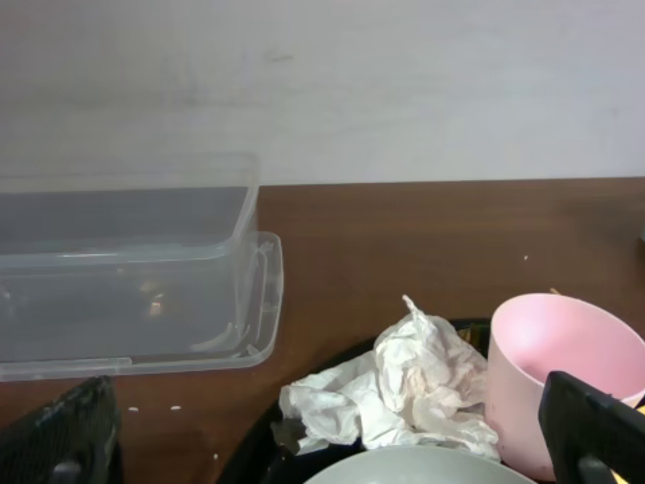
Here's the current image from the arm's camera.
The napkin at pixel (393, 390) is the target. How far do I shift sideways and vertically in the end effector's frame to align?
Shift 3.6 centimeters to the right and 11.7 centimeters down.
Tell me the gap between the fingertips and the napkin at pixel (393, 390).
17.1 centimeters in a straight line.
